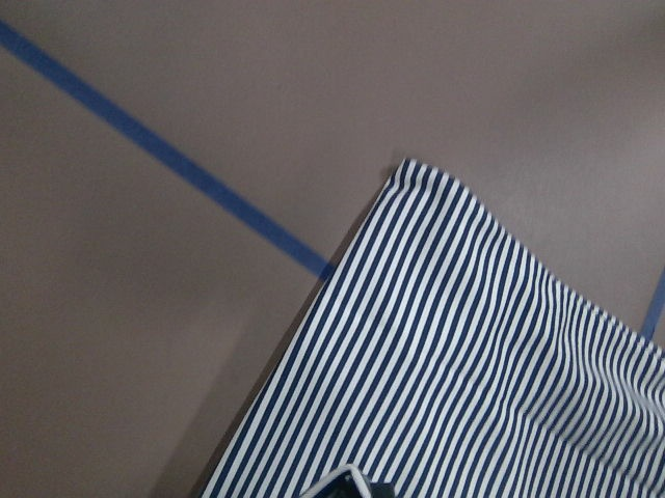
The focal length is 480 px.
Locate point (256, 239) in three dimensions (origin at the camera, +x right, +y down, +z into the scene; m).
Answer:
(-0.039, -0.006, 0.245)

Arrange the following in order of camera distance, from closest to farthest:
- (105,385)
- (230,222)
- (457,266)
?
1. (105,385)
2. (230,222)
3. (457,266)

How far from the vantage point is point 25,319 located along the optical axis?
212mm

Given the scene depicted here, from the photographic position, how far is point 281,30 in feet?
0.876

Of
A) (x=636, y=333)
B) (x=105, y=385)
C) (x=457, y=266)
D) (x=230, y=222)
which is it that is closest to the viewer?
(x=105, y=385)

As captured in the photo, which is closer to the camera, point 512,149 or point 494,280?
point 494,280

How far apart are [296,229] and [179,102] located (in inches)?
3.46

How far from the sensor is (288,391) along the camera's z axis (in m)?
0.234

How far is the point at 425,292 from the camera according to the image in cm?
25.9

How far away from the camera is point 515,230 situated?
0.285m

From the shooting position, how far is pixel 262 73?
0.260 metres

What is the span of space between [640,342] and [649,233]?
7.3cm

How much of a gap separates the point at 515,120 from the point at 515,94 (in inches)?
0.69

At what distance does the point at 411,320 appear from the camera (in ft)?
0.832

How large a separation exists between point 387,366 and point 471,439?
6.2 centimetres

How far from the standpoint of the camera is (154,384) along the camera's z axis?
0.220 m

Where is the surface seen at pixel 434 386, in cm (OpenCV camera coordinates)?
(5.3, 7.0, 25.3)

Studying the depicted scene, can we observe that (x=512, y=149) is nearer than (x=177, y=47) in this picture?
No

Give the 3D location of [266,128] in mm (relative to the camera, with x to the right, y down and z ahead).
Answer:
(-35, -66, 256)

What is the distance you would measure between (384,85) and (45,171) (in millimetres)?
182

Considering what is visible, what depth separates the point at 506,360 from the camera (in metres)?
0.266

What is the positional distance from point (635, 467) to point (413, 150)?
0.738 feet
